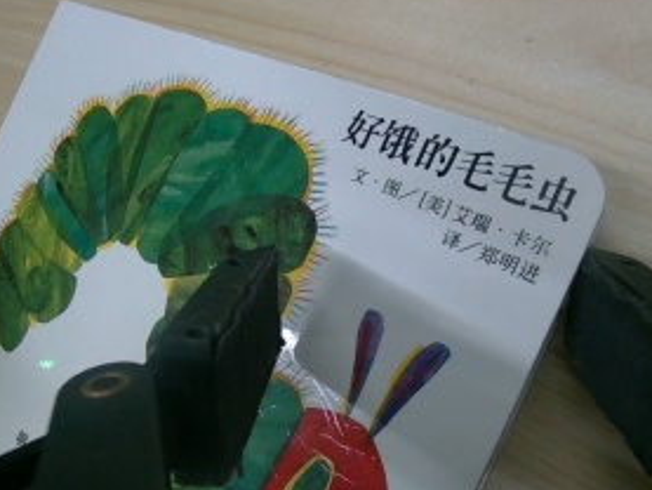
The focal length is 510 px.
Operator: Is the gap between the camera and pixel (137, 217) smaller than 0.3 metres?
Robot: Yes
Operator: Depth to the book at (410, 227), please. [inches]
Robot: 3.8 inches
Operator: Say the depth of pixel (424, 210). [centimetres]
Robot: 9.7 centimetres
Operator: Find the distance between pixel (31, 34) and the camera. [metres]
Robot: 0.205 metres
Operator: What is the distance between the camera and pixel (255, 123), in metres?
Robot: 0.128 metres
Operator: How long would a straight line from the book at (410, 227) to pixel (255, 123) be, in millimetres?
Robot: 53 millimetres
